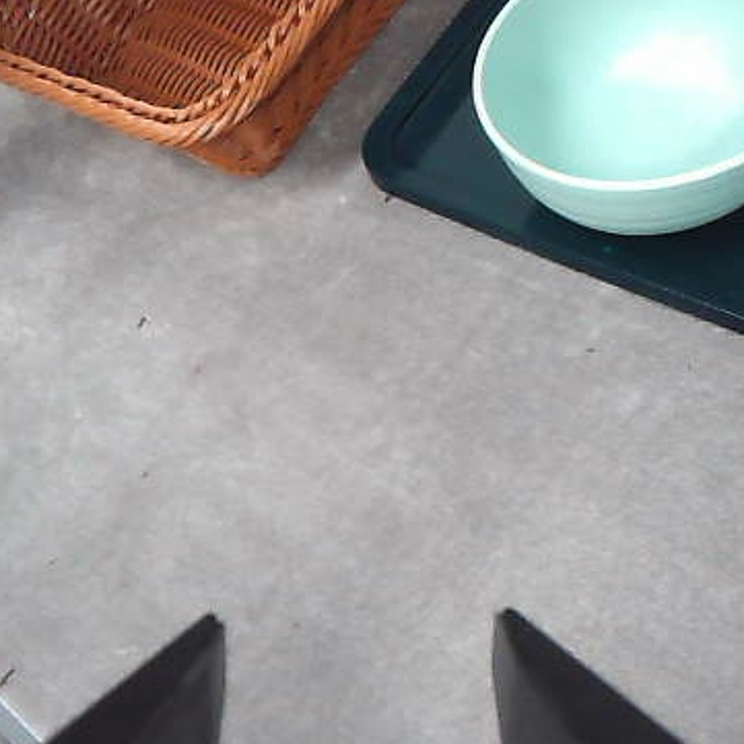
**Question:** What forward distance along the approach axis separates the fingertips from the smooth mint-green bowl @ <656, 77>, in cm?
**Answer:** Approx. 28.7 cm.

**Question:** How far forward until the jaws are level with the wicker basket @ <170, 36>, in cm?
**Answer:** Approx. 42.8 cm.

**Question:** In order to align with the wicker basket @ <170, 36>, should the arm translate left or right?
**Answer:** Left.

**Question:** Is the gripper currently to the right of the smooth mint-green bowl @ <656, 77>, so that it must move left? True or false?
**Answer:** False.

